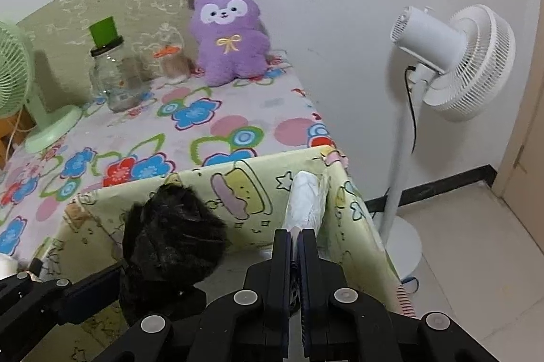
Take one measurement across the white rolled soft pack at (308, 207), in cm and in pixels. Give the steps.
Actual size: about 2.0 cm
Edges: (287, 203), (324, 211)
Apparent size = sqrt((324 - 287)^2 + (211 - 203)^2) = 38 px
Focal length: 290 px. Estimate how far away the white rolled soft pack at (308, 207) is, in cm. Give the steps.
Distance from the camera = focal length * actual size / apparent size = 290 * 2.0 / 38 = 15.3 cm
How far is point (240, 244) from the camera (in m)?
0.212
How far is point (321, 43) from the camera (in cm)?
65.7
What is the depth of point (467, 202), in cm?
110.8
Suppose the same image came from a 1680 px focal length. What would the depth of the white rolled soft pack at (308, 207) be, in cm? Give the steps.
Distance from the camera = focal length * actual size / apparent size = 1680 * 2.0 / 38 = 88.4 cm
